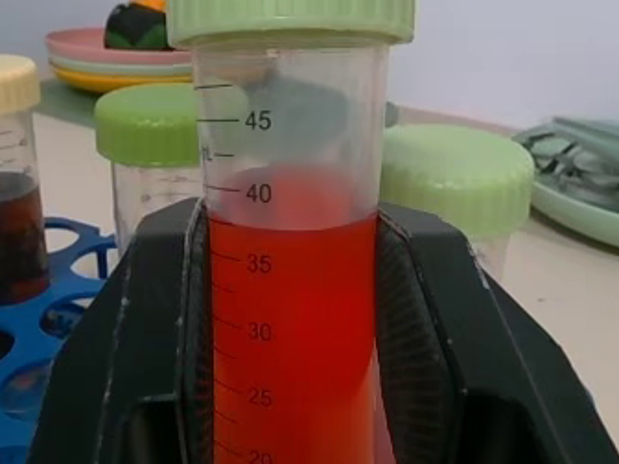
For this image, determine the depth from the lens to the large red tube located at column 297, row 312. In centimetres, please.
10 centimetres
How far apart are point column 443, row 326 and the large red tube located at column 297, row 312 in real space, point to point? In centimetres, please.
3 centimetres
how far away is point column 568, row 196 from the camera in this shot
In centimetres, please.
42 centimetres
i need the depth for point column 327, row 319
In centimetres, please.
10 centimetres
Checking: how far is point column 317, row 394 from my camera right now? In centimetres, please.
10 centimetres
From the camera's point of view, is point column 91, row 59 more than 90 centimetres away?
No
